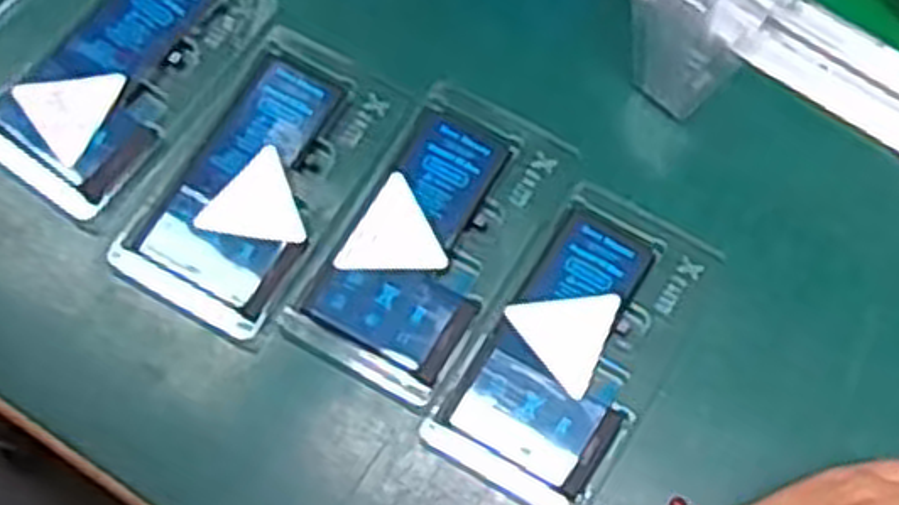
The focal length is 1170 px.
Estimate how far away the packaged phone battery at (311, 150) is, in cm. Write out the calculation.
Opposite edges: (341, 57), (171, 307)
Actual size ≈ 12.8 cm
Size in pixels = √((341 − 171)² + (307 − 57)²) = 302 px
Depth = focal length × actual size / size in pixels = 1170 × 12.8 / 302 = 49.6 cm
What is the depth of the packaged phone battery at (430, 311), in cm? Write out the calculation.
Opposite edges: (511, 114), (344, 370)
Actual size ≈ 12.7 cm
Size in pixels = √((511 − 344)² + (370 − 114)²) = 306 px
Depth = focal length × actual size / size in pixels = 1170 × 12.7 / 306 = 48.6 cm
